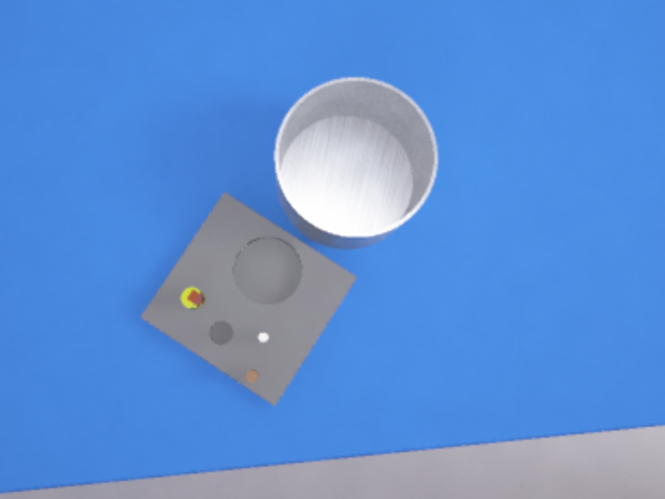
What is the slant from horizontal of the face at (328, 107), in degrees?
89°
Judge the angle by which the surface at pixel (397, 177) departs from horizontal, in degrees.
0°
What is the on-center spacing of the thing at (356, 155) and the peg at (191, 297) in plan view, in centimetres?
14 centimetres
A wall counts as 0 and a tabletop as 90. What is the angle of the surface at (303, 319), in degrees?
90°
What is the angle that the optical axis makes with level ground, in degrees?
82°
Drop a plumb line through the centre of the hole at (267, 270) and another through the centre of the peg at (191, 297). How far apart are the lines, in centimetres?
5 centimetres
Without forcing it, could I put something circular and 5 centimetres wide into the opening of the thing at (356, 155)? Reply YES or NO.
YES
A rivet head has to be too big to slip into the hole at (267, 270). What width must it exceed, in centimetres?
5 centimetres
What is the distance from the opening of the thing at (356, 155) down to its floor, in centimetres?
8 centimetres
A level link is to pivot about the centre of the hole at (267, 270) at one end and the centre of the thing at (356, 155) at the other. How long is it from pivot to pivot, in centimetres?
9 centimetres
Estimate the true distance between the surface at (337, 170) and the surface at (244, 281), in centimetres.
11 centimetres
